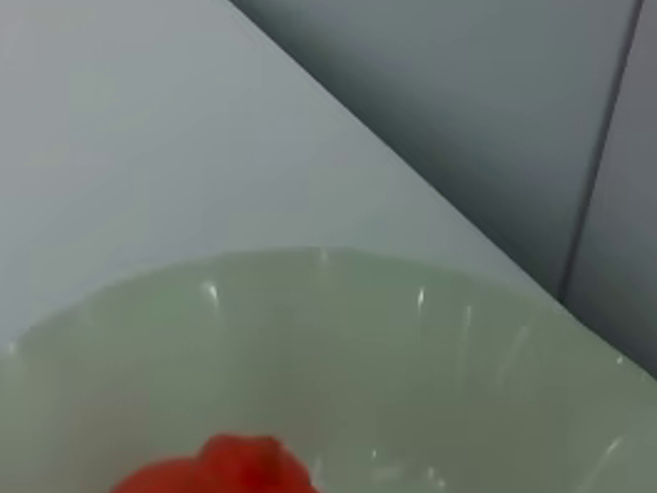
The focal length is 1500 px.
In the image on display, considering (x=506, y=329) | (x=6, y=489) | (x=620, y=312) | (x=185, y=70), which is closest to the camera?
(x=6, y=489)

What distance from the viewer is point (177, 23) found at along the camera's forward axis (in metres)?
0.639

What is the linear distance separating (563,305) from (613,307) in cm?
2.6

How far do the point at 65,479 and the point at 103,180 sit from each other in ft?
0.599

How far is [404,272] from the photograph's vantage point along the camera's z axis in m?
0.448

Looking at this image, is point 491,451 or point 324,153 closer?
point 491,451

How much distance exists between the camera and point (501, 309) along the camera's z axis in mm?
442

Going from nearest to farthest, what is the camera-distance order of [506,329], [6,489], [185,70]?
[6,489] < [506,329] < [185,70]

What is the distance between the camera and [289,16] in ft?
2.107

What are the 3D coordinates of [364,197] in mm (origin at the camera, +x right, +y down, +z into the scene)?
(13, -18, 563)

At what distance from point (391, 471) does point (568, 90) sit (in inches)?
6.15

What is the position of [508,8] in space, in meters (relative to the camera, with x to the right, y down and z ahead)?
(0.064, -0.084, 0.532)

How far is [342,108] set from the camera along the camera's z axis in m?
0.605

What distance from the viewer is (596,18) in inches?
19.70

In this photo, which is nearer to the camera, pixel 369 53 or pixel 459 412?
pixel 459 412

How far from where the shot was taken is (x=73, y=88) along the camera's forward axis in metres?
0.599

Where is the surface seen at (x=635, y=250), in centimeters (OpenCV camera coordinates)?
(10.7, 0.1, 52.1)

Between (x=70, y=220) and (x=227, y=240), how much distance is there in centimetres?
5.6

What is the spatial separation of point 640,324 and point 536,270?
5.4 centimetres

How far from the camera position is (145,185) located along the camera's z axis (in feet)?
1.827

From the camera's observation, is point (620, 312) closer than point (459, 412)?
No

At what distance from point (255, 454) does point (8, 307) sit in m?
0.155

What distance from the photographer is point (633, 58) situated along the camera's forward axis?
1.614 feet
